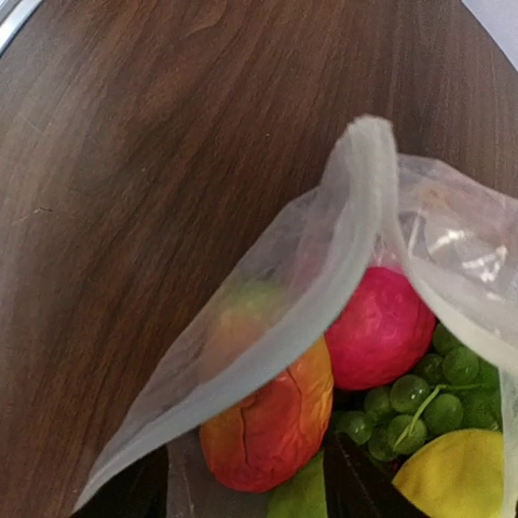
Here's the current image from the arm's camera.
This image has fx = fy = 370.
how far sideways is the pink-red fruit at pixel (381,329) from the tool tip
Reply in plain English.
About 2.3 inches right, I think.
What's the camera depth reading for the orange-red fruit at pixel (268,424)? Reply in plain English.
Somewhere near 5.1 inches.
What lateral offset separates the orange-red fruit at pixel (268,424) from the gripper's fingertips? Reply in plain English.
Just about 0.3 inches right.
